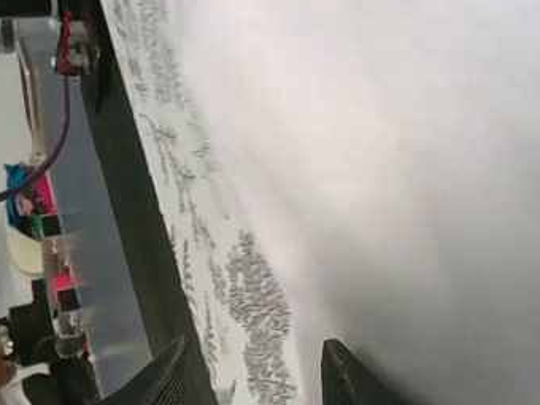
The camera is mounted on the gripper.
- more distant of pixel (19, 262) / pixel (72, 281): pixel (19, 262)
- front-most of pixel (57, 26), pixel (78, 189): pixel (57, 26)
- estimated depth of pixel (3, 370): 103.6 centimeters
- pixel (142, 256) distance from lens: 39.6 centimeters
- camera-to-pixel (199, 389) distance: 32.6 centimeters
